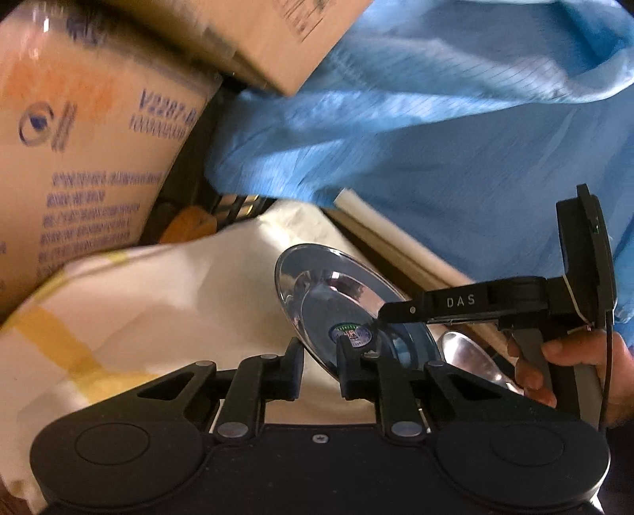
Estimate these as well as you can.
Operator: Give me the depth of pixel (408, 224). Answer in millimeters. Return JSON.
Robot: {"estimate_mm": 368}
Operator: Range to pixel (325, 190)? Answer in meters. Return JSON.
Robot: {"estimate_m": 0.328}
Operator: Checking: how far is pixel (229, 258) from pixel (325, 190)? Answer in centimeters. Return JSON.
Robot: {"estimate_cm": 15.6}
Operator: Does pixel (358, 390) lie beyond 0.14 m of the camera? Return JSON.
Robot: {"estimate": false}
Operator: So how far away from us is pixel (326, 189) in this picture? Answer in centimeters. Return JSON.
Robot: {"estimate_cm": 32.7}
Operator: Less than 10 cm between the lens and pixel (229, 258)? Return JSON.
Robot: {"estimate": false}
